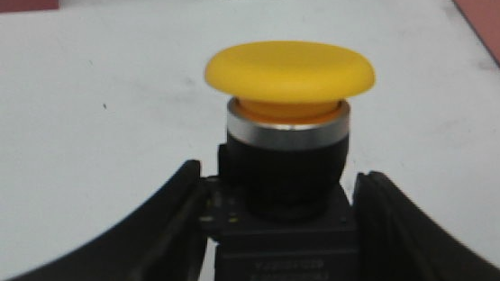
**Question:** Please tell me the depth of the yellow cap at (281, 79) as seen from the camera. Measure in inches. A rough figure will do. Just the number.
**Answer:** 4

